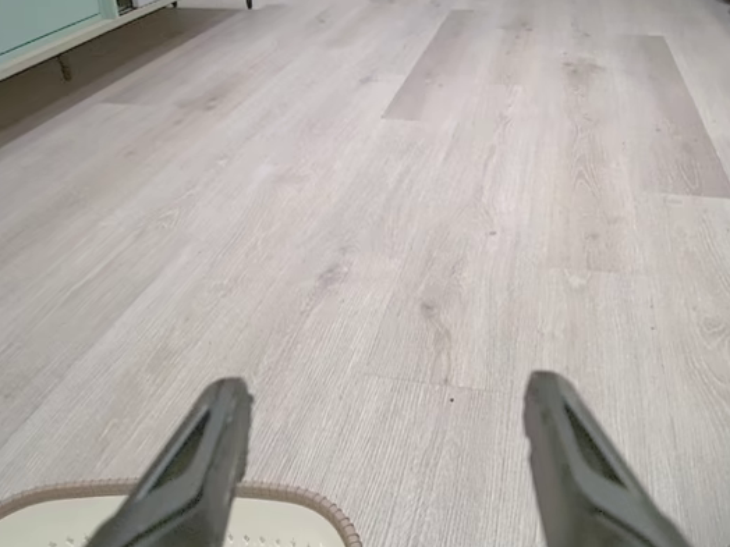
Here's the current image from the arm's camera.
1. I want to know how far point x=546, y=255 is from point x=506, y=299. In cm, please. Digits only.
15
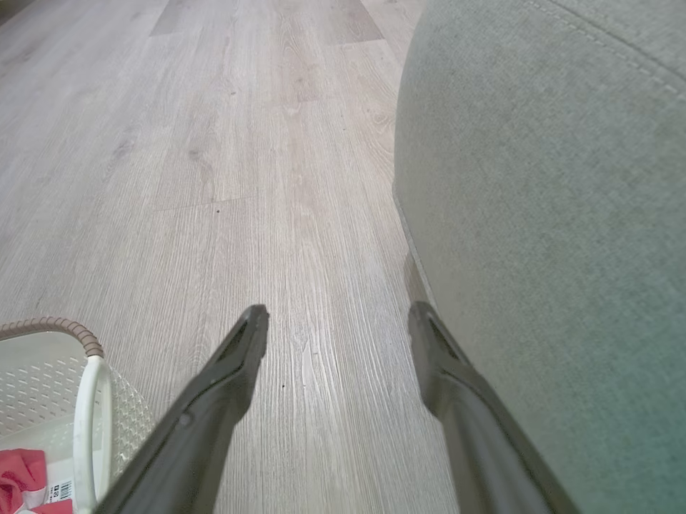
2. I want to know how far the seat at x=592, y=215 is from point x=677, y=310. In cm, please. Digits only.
5
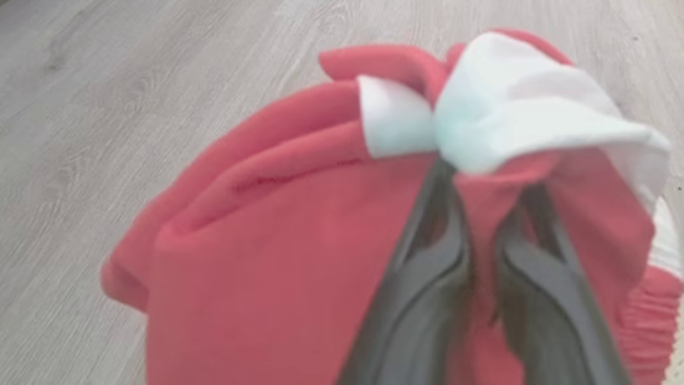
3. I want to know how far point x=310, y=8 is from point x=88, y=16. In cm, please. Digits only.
37
